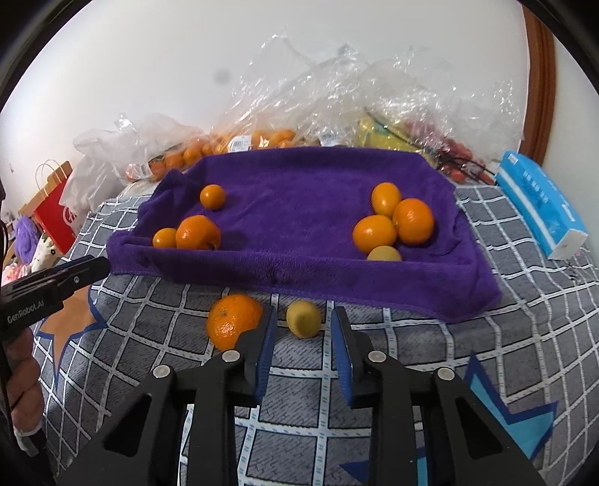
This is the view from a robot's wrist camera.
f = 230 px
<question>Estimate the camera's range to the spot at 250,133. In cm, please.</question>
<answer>35.5 centimeters</answer>
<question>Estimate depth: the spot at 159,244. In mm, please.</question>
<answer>191 millimeters</answer>
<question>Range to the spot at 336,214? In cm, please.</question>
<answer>23.2 centimeters</answer>
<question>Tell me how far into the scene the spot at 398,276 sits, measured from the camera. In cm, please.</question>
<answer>14.1 centimeters</answer>
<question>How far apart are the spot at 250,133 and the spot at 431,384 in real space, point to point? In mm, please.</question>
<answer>413 millimeters</answer>
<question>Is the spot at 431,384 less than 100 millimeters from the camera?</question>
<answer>yes</answer>
